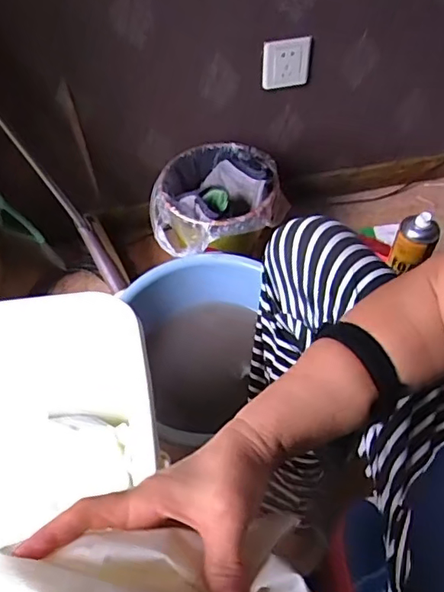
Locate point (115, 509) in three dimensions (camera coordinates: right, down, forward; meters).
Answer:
(-0.063, 0.126, 0.302)

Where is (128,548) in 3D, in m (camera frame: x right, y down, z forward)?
(-0.051, 0.139, 0.282)

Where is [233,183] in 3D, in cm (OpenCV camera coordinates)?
(2.1, -21.7, 101.5)

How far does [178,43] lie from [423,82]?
0.53 metres

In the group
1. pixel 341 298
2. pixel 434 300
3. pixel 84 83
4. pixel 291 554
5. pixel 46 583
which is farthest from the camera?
pixel 84 83

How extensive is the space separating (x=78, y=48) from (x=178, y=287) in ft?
1.50

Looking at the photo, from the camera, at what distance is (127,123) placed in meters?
1.06

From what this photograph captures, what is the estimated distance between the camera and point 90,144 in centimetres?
107.8

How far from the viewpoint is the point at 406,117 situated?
115.8 cm

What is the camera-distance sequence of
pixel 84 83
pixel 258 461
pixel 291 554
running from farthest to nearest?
pixel 84 83 > pixel 291 554 > pixel 258 461

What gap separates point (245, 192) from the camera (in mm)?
1005

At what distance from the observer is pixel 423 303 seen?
0.38m

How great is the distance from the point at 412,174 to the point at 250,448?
108.9 cm

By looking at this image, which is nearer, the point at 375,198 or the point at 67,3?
the point at 67,3

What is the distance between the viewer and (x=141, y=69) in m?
0.96

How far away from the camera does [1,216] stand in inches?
41.45

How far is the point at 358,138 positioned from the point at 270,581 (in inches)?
41.02

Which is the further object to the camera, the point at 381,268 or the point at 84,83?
the point at 84,83

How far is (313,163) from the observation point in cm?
117.7

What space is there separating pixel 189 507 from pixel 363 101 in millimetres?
988

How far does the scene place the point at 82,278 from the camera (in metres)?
1.11

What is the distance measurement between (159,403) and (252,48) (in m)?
0.69

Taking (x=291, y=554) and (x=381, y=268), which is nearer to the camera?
(x=381, y=268)
